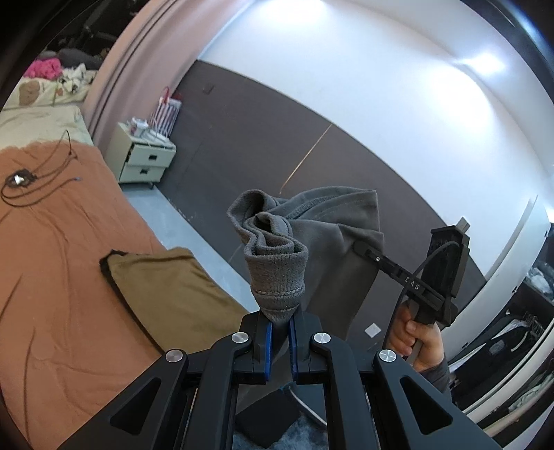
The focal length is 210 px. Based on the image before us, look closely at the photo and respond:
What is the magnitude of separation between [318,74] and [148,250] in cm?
131.3

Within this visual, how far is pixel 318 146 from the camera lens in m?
1.102

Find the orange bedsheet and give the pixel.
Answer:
(52, 242)

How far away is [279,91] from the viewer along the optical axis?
1100 mm

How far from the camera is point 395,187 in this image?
3.328 ft

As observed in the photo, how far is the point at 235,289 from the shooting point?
4.284 feet

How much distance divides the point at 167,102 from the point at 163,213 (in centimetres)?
84.5

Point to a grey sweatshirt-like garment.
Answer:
[332,242]

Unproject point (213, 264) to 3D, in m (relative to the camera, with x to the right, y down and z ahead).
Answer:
(-0.426, 0.165, 1.340)

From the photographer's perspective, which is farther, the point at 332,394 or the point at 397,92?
the point at 397,92

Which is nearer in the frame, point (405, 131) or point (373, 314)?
point (405, 131)

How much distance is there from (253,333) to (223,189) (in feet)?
4.444

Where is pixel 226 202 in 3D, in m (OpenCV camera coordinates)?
(-0.338, -0.245, 1.349)

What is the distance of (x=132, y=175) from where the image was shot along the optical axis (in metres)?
1.176

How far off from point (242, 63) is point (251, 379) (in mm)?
1705

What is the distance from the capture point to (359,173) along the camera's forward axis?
1.064 meters

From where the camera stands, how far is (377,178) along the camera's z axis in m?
1.039

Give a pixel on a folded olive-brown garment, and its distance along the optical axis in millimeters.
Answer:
(166, 287), 419 millimeters

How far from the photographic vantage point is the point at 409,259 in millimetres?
1066

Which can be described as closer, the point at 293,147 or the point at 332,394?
the point at 332,394
